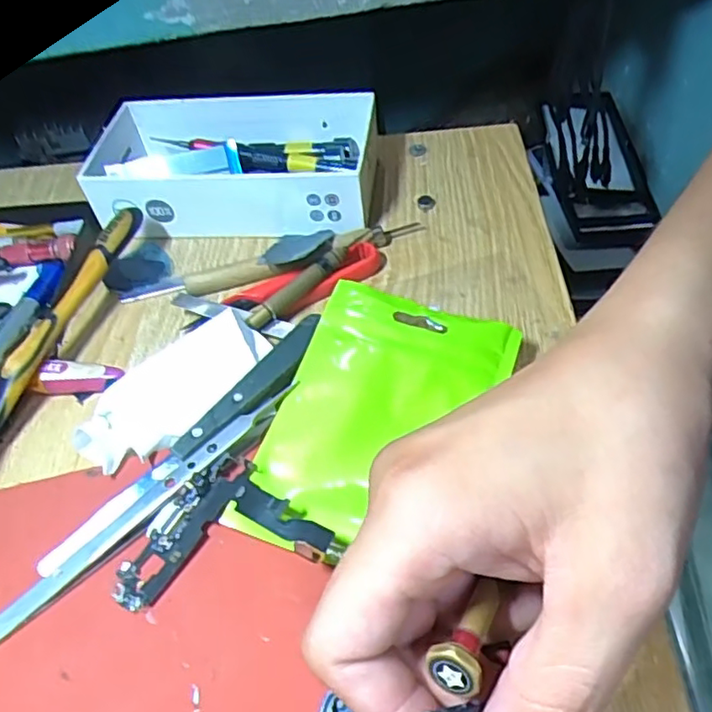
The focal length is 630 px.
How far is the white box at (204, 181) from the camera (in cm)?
36.7
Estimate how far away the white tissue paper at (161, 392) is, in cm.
27.2
